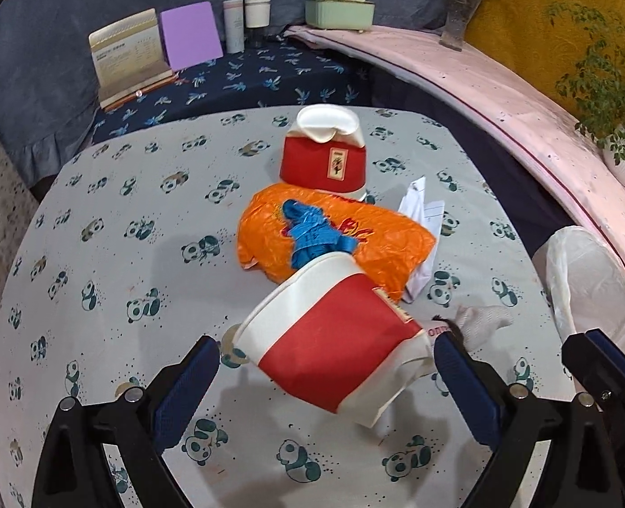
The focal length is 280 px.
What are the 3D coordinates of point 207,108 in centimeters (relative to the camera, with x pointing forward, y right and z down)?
(47.3, -21.7, -29.4)

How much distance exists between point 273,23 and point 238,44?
145mm

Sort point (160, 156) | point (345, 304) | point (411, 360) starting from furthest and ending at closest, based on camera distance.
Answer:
1. point (160, 156)
2. point (345, 304)
3. point (411, 360)

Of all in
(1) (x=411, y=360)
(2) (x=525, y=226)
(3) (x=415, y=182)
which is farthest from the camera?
(2) (x=525, y=226)

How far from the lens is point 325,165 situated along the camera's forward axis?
0.744 feet

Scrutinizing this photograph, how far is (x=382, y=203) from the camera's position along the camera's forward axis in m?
0.26

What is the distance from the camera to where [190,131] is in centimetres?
34.1

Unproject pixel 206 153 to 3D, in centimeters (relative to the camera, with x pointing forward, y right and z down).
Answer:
(30.8, -13.3, -12.4)

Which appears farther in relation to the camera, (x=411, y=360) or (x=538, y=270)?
(x=538, y=270)

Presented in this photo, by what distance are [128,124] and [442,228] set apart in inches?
23.15

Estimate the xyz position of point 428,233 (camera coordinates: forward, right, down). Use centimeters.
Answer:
(18.9, 8.5, -1.5)

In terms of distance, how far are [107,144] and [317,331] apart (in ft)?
1.56

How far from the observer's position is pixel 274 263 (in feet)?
0.65

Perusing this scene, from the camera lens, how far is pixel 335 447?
0.477 ft

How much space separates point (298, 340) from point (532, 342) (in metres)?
0.21

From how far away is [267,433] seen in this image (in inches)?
5.90

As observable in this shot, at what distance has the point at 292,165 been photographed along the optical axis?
227mm

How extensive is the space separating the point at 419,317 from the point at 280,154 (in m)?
0.23

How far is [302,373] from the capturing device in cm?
12.5

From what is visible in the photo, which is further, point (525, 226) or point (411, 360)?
point (525, 226)

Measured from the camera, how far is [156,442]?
2.11 inches

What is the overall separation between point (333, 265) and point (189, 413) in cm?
10.3
